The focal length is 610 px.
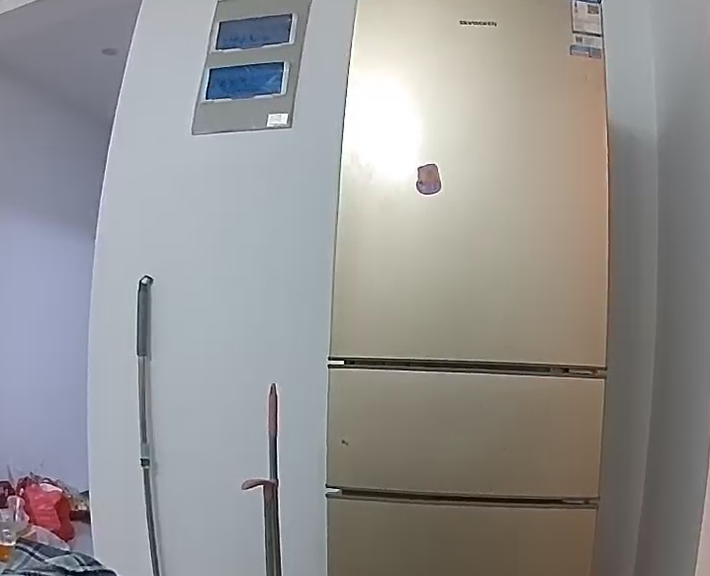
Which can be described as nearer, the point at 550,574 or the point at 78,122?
the point at 550,574

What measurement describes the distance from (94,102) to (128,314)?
6.990 ft

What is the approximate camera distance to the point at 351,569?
3.566ft

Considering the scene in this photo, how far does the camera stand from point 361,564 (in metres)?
1.084

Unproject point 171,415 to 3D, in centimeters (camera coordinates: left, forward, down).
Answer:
(55.8, 174.5, 35.8)

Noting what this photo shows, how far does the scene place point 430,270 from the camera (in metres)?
1.132

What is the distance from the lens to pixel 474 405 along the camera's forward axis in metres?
1.082

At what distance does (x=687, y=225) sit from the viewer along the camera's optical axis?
4.300 feet

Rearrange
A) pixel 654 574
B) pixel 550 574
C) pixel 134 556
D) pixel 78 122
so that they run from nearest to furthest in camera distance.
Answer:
pixel 550 574 → pixel 654 574 → pixel 134 556 → pixel 78 122

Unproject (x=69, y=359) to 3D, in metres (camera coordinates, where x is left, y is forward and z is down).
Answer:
(1.740, 3.397, 0.342)

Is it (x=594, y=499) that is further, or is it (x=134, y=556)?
(x=134, y=556)

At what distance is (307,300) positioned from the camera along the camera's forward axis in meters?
1.706

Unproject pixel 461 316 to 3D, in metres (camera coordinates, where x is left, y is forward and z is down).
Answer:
(-0.195, 1.110, 0.052)

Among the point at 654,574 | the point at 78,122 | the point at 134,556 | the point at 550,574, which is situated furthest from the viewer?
the point at 78,122

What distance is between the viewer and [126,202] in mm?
1865

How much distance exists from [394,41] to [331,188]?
59.3 centimetres

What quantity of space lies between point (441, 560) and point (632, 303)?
0.919 m

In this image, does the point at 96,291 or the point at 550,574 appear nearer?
the point at 550,574

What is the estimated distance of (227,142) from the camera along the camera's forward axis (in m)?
1.819

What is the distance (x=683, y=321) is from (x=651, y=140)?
1.996 ft

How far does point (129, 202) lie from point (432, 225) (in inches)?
45.01

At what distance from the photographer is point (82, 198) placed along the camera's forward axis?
3.486m

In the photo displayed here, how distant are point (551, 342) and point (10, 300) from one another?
293.6cm
